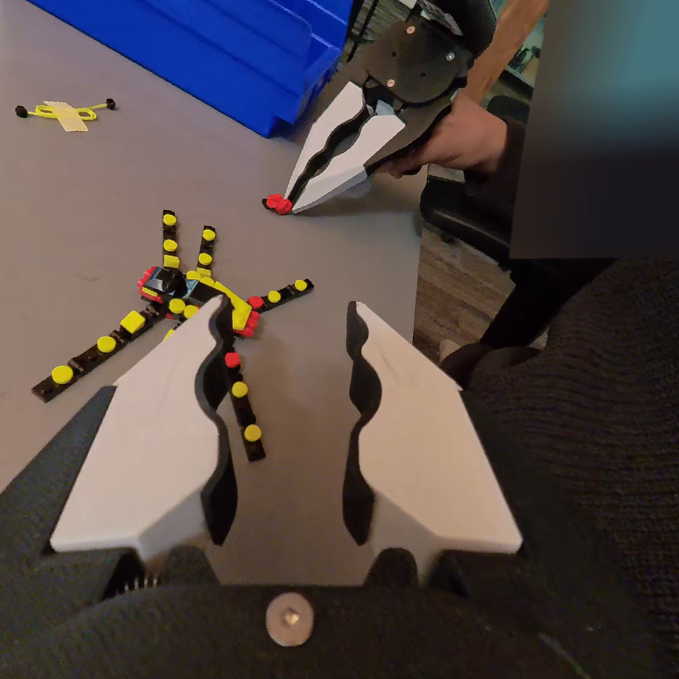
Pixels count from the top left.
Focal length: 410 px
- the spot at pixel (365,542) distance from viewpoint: 8.3 centimeters.
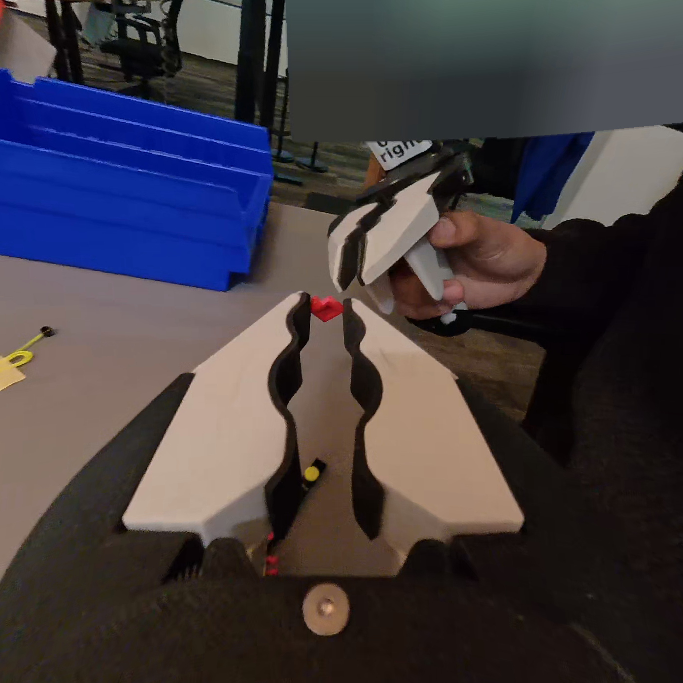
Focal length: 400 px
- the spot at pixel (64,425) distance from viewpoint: 22.8 centimeters.
